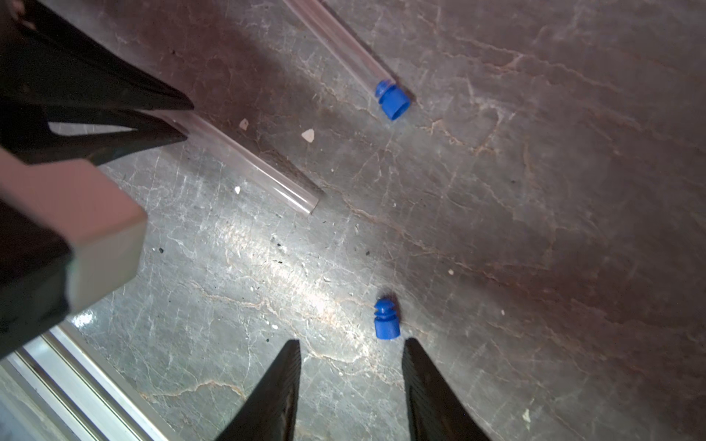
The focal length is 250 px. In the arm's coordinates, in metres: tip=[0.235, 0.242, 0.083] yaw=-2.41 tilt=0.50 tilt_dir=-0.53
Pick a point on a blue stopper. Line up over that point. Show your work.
Blue stopper: at (386, 316)
Spot straight below the gripper: (369, 298)
Gap right in the picture ≈ 0.012 m
Gap up in the picture ≈ -0.006 m
Picture right, in the arm's axes = (cos(yaw), sin(yaw)) = (cos(-2.41), sin(-2.41)) = (-0.744, -0.668)
Picture up, in the arm's axes = (-sin(yaw), cos(yaw)) = (0.668, -0.744)
Move = gap right × picture right + gap up × picture up = 0.012 × (-0.744, -0.668) + (-0.006) × (0.668, -0.744) = (-0.013, -0.004) m
New position = tip + move = (0.235, 0.242) + (-0.013, -0.004) = (0.222, 0.238) m
Distance to move = √((-0.013)² + (-0.004)²) = 0.014 m
Lined up already (within 0.02 m)? 0.014 < 0.02, so yes
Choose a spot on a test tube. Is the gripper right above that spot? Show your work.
Test tube: at (354, 60)
Spot straight below the gripper: (369, 298)
Gap right in the picture ≈ -0.009 m
Gap up in the picture ≈ 0.147 m
Picture right, in the arm's axes = (cos(yaw), sin(yaw)) = (cos(-2.41), sin(-2.41)) = (-0.744, -0.668)
Picture up, in the arm's axes = (-sin(yaw), cos(yaw)) = (0.668, -0.744)
Move = gap right × picture right + gap up × picture up = -0.009 × (-0.744, -0.668) + 0.147 × (0.668, -0.744) = (0.105, -0.103) m
New position = tip + move = (0.235, 0.242) + (0.105, -0.103) = (0.340, 0.139) m
Distance to move = √(0.105² + (-0.103)²) = 0.147 m
Lined up (within 0.02 m)? 0.147 ≥ 0.02, so no
